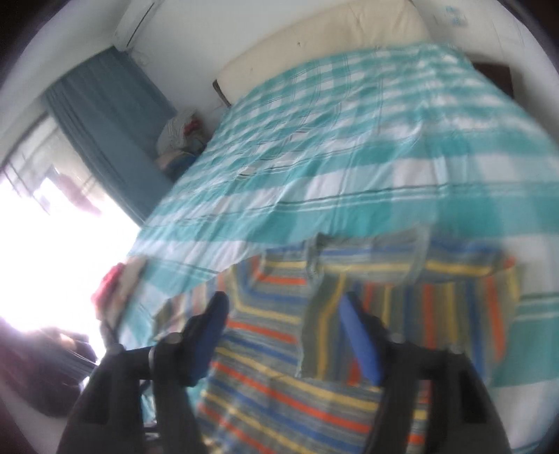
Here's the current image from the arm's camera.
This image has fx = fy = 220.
**Question:** Looking at this photo, what's the depth of the surface at <270, 330>? Report lengths in mm. Reply in plain English.
**Answer:** From the look of it, the surface at <270, 330> is 271 millimetres from the camera.

**Question:** Tell me the distance between the surface at <247, 197> and the surface at <122, 288>. Report lengths in mm. Reply in plain English.
**Answer:** distance from the surface at <247, 197> to the surface at <122, 288> is roughly 585 millimetres

**Question:** Camera-to-surface at <124, 174> range? Report lengths in mm. Reply in plain English.
**Answer:** The surface at <124, 174> has a depth from the camera of 1498 millimetres.

